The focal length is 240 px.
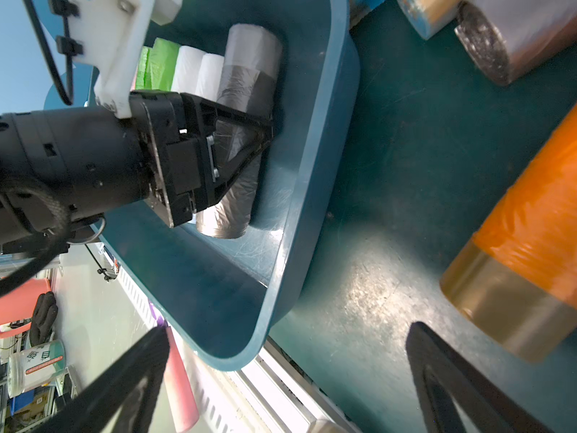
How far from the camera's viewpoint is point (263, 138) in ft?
0.629

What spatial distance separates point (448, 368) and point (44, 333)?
0.904 metres

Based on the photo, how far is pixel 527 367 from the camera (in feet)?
0.456

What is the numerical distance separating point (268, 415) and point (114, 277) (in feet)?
1.174

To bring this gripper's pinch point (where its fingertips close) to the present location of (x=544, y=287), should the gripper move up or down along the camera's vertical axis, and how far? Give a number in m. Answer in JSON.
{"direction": "up", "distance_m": 0.021}

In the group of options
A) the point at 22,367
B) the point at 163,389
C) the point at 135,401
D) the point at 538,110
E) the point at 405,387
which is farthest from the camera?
the point at 22,367

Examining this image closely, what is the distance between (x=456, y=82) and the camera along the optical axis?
0.495 ft

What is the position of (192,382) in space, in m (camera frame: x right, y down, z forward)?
(-0.118, 0.189, 0.299)

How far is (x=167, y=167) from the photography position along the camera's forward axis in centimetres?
12.4

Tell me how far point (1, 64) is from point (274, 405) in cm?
72.5

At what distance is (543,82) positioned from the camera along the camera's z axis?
0.430 ft

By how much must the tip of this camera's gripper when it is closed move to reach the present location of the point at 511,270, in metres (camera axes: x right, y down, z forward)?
(0.093, -0.026, 0.011)

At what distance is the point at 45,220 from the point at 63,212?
20mm

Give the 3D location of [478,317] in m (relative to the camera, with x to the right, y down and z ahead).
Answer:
(0.083, 0.041, 0.113)

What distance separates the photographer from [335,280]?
0.644ft

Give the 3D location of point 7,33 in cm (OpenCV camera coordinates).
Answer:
(-53.5, -32.4, 41.8)

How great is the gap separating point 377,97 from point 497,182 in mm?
89

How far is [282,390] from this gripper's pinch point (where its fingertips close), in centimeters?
16.1

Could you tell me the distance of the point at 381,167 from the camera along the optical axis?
0.576 feet

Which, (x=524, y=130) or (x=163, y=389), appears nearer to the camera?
(x=524, y=130)

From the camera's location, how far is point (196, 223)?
20.6 cm

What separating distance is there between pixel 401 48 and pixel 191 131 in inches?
5.92

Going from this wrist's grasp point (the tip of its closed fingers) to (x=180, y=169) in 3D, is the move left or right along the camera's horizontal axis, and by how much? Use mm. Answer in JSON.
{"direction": "left", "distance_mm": 59}

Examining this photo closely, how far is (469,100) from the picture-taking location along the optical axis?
148 millimetres

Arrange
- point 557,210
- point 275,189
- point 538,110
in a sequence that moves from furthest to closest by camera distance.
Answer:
point 275,189
point 538,110
point 557,210

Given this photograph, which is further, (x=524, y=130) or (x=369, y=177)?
(x=369, y=177)

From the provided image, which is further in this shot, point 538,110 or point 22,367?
point 22,367
